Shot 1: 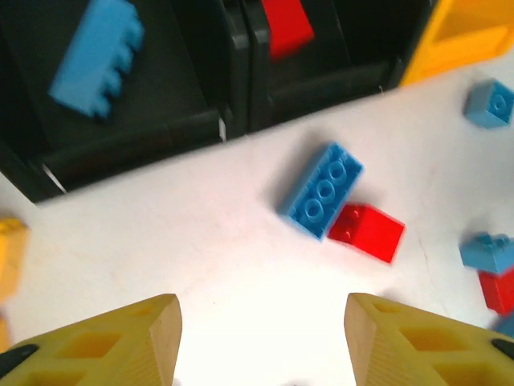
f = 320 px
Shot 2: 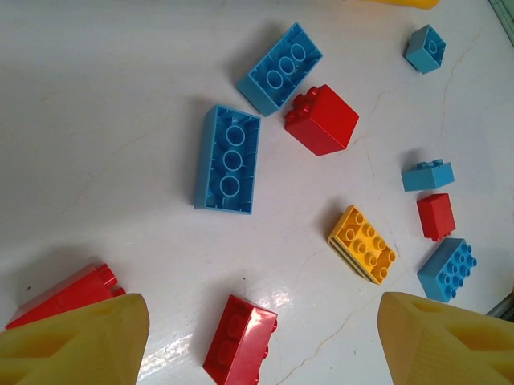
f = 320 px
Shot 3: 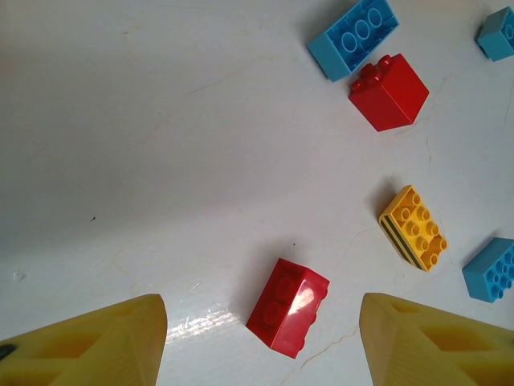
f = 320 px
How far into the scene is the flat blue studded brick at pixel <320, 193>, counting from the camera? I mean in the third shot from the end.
224 mm.
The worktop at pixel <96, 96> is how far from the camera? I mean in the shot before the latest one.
179 mm.
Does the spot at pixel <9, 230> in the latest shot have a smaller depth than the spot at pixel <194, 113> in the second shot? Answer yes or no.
Yes.
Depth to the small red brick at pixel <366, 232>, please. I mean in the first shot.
219 mm.
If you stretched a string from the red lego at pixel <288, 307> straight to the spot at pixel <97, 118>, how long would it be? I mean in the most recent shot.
142 mm.
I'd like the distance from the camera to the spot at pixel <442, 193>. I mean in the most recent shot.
281 mm.
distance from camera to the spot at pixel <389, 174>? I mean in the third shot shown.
252 mm.
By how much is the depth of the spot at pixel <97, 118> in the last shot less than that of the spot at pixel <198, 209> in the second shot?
44 mm.
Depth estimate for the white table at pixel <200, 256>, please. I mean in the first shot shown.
215 mm.
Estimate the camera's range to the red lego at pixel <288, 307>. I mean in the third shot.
175 mm.
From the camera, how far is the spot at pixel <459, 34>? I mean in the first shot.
234 mm.
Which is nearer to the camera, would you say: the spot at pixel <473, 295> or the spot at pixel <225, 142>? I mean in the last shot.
The spot at pixel <225, 142>.
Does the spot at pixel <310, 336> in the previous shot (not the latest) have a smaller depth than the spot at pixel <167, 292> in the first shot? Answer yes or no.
No.
